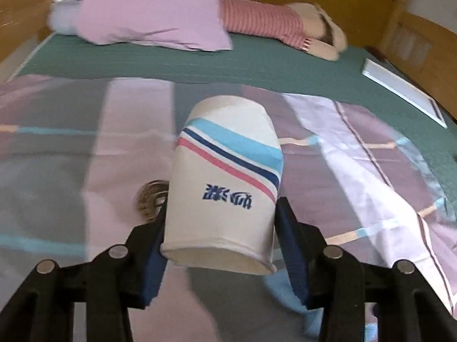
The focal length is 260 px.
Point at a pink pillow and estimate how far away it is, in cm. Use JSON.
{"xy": [153, 2], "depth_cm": 67.0}
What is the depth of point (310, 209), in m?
0.354
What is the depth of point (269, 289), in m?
0.248
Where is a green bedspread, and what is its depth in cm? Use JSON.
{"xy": [277, 74], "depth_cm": 72.1}
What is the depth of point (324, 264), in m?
0.072
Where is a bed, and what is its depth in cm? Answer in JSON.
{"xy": [29, 165], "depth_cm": 28.4}
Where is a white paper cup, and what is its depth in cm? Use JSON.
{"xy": [225, 183], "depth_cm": 10.1}
